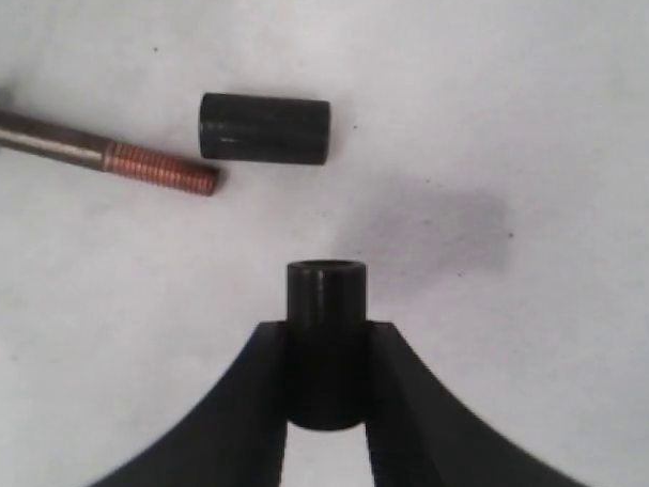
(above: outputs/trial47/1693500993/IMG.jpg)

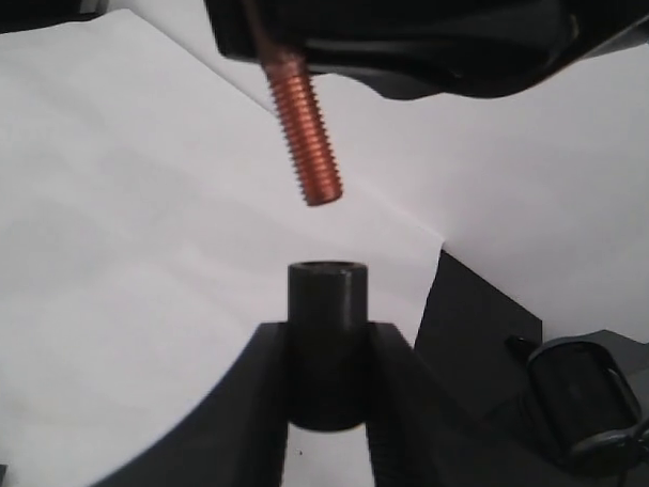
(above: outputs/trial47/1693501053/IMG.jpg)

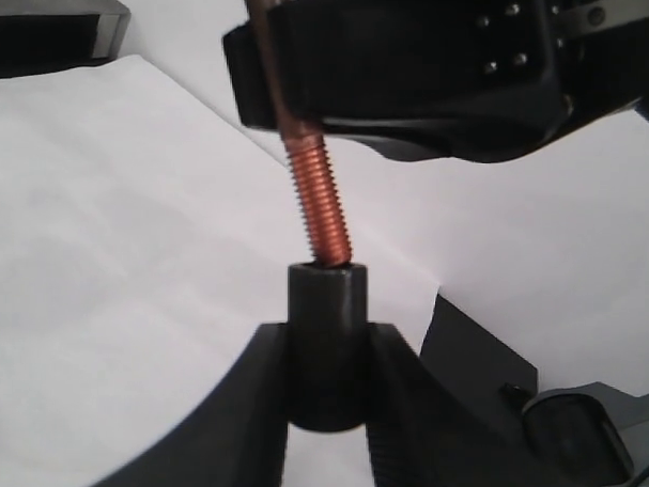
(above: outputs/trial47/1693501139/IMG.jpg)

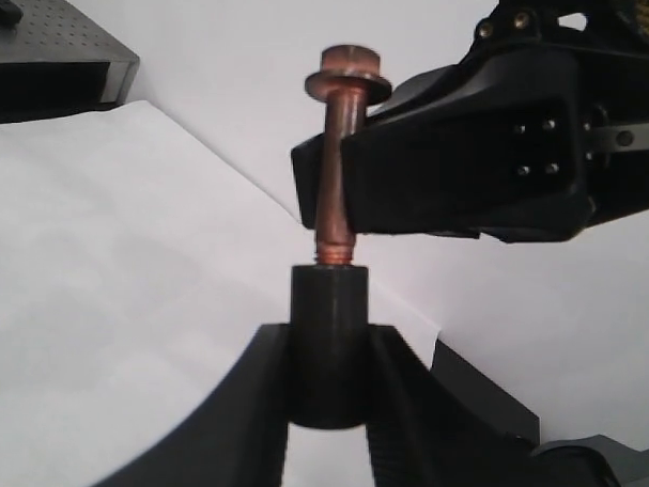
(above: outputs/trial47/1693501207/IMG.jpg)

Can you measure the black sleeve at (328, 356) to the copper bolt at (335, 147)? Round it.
5 cm
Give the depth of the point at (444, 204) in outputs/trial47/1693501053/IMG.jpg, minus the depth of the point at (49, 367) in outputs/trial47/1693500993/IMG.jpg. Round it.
58 cm
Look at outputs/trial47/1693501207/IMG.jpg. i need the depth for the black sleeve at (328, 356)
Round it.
11 cm
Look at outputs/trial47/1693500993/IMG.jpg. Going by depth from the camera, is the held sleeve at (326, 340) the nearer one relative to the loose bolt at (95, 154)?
yes
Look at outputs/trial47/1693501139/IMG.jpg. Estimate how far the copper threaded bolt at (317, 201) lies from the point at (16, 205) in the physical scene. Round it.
46 cm
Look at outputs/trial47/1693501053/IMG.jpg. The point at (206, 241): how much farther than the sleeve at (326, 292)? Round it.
42 cm
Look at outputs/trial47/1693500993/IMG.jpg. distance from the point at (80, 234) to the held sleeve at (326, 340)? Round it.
8 cm
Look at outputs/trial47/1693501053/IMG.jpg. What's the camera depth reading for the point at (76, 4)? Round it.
72 cm
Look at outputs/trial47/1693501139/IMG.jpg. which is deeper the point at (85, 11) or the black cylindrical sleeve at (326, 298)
the point at (85, 11)
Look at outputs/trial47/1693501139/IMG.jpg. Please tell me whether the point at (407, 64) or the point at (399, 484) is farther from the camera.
the point at (407, 64)
